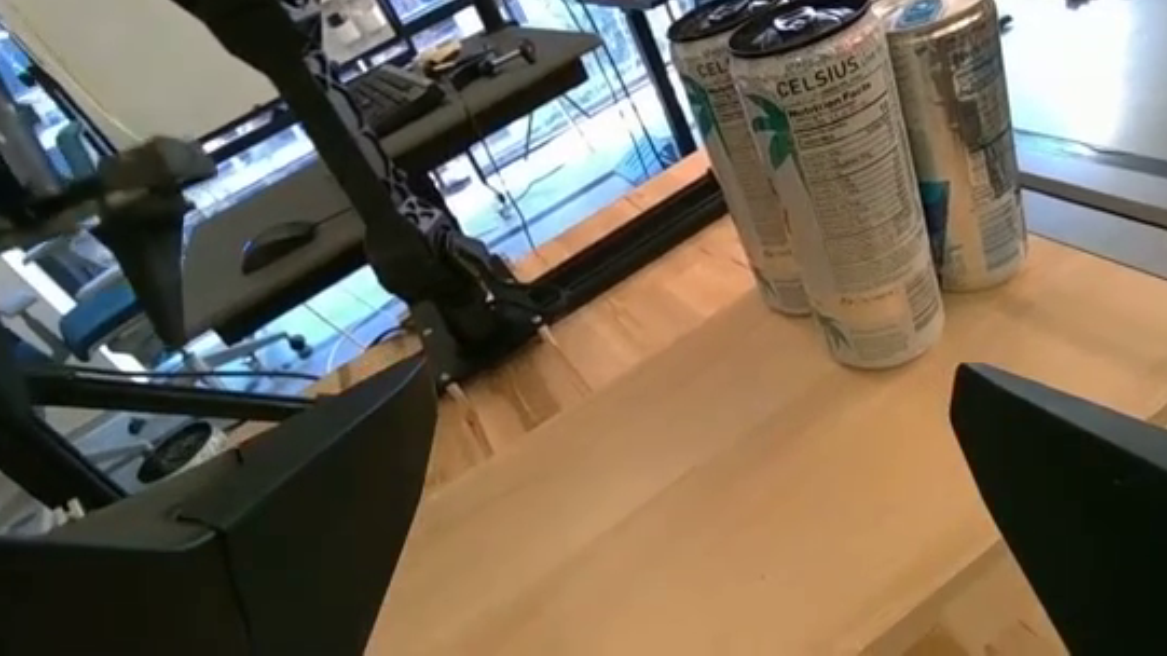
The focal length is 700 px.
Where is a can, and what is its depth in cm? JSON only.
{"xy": [812, 63], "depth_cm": 23.5}
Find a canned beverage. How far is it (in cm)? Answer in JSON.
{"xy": [702, 31], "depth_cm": 29.5}
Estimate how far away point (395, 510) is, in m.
0.091
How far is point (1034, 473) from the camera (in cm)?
8.8
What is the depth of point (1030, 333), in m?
0.300
